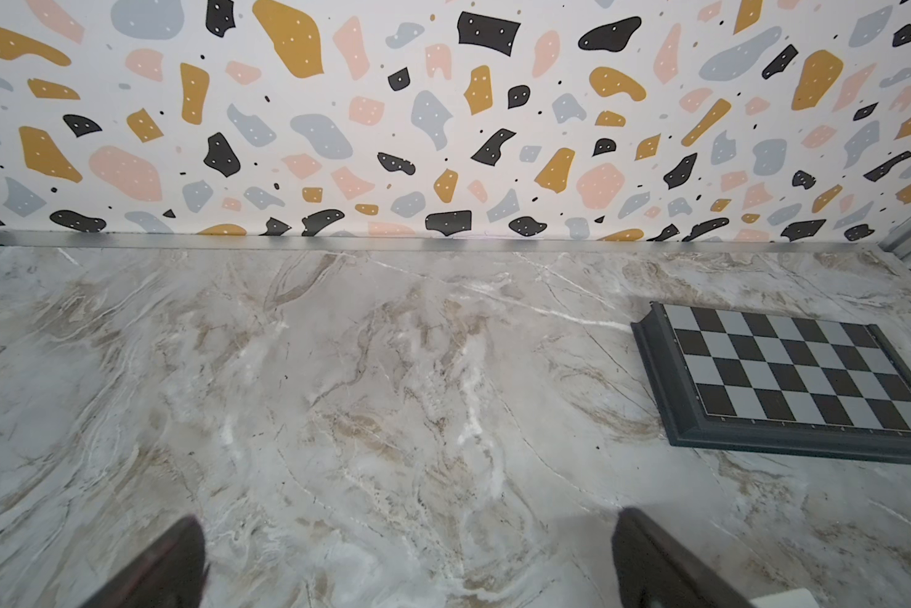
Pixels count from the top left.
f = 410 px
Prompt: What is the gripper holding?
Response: The gripper isn't holding anything.

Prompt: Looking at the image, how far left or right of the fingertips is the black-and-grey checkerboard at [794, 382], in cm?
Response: Right 35.1cm.

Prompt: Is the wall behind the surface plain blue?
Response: No, it is white with scattered patches of mustard, pink, grey-blue and black.

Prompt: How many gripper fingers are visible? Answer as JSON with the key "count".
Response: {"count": 2}

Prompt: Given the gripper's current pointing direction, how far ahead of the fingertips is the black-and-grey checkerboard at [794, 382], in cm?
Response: About 23.8cm.

